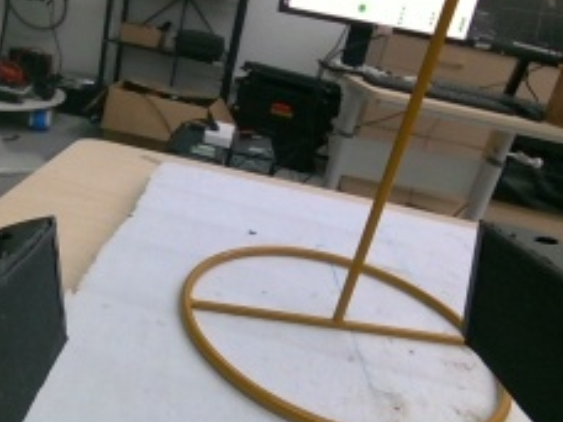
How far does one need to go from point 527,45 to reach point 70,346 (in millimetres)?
2055

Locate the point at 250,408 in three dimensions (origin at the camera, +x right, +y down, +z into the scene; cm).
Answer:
(-1.2, 7.7, 20.6)

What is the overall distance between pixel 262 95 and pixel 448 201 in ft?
3.437

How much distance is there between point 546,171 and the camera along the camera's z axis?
288.8 cm

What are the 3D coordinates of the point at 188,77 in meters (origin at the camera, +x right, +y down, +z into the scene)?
(-0.573, -0.816, 3.259)

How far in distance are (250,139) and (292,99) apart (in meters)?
0.820

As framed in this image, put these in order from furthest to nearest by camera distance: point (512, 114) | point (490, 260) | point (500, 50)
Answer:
point (500, 50), point (512, 114), point (490, 260)

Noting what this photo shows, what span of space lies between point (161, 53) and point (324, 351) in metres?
3.097

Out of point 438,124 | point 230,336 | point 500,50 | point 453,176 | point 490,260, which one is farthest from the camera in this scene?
point 438,124

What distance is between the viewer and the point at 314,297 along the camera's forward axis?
305 millimetres

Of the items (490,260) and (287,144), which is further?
(287,144)

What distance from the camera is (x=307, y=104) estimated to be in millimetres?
2736

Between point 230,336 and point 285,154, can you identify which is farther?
point 285,154

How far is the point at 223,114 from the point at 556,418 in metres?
2.669

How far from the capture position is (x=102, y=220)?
38.0 cm

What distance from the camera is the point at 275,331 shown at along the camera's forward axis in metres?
0.263

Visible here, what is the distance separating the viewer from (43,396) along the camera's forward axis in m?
0.181

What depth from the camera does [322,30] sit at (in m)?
3.169

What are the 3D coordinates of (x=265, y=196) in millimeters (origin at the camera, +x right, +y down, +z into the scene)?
(-15, -12, 448)

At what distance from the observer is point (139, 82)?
302.2 cm

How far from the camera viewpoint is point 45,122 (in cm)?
270.6

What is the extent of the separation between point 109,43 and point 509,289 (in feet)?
11.429

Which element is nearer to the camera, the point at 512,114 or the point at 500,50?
the point at 512,114
